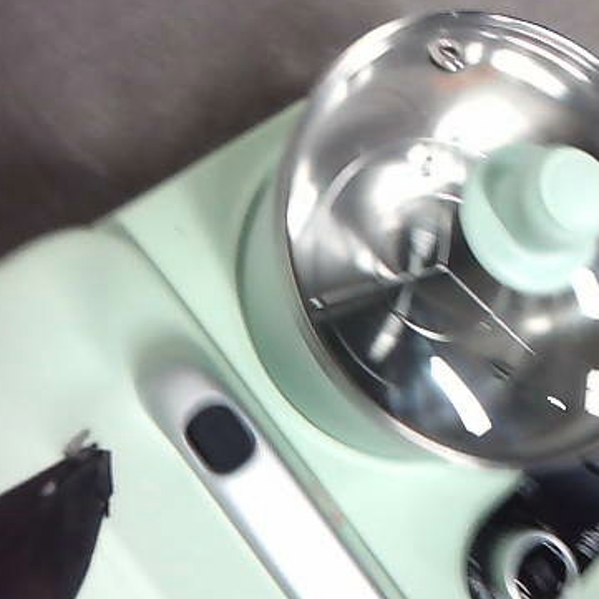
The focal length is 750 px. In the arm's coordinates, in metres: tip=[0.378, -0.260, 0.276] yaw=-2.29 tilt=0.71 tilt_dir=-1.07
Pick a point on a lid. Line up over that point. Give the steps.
Lid: pixel (485, 226)
Spot straight below the gripper: (279, 491)
Error right in the image ≈ 0.053 m
Error up in the image ≈ 0.077 m
Image right, in the arm's axes = (cos(yaw), sin(yaw)) = (cos(-2.29), sin(-2.29)) = (-0.659, -0.752)
Image up, in the arm's axes = (-sin(yaw), cos(yaw)) = (0.752, -0.659)
Move = error right × image right + error up × image up = 0.053 × (-0.659, -0.752) + 0.077 × (0.752, -0.659) = (0.023, -0.091) m
Target = tip + move = (0.378, -0.260) + (0.023, -0.091) = (0.401, -0.351) m
Length of the move = √(0.023² + (-0.091)²) = 0.094 m
Lined up to begin with (within 0.02 m)? 0.094 ≥ 0.02, so no
